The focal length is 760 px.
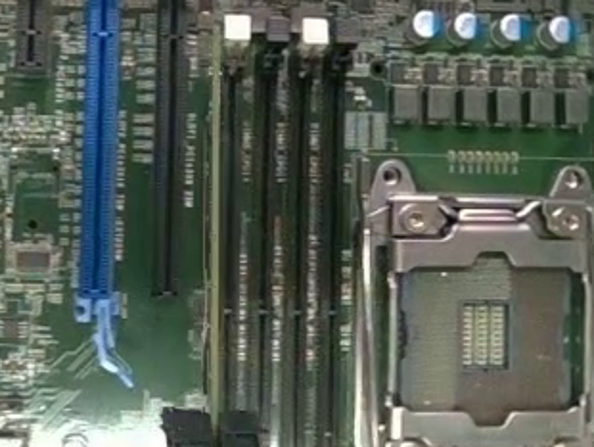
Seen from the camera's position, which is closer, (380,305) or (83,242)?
(83,242)

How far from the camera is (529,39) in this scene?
0.788 ft

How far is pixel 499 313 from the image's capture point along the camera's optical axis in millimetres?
240

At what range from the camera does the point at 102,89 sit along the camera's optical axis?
212 mm

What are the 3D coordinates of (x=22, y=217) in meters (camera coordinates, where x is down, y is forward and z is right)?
(-0.001, 0.215, -0.081)

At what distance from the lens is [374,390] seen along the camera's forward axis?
0.234 m

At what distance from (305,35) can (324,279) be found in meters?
0.072

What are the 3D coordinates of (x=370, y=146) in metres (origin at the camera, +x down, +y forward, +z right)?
(-0.023, 0.232, 0.022)

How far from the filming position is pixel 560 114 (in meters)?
0.240

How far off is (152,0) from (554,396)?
169 mm

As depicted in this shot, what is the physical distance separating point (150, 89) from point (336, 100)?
56mm

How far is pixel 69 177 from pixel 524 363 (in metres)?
0.146

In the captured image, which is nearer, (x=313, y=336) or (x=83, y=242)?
(x=83, y=242)

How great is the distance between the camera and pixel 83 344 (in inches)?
8.64

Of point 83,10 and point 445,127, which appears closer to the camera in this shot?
point 83,10

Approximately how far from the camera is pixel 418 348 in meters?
0.235

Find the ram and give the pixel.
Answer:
[219, 242]

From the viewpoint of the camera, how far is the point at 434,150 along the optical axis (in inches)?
9.29
